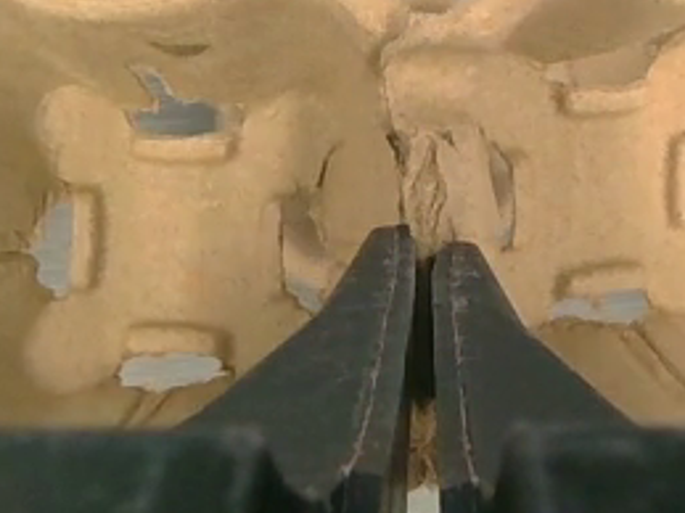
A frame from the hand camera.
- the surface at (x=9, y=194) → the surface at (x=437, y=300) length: 9.4 cm
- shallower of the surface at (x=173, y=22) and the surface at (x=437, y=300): the surface at (x=437, y=300)
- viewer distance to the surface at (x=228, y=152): 17.8 cm
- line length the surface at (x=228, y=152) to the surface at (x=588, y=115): 6.1 cm
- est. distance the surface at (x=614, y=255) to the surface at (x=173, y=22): 7.9 cm
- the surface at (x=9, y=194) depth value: 18.0 cm
